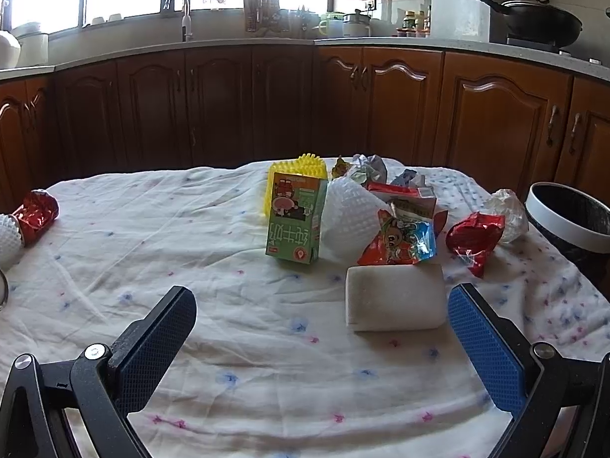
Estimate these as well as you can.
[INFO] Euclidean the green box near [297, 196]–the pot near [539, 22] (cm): 100.6
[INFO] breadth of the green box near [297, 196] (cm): 4.9
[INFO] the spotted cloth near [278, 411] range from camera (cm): 15.7
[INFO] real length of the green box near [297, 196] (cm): 8.2
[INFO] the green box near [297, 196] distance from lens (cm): 28.6
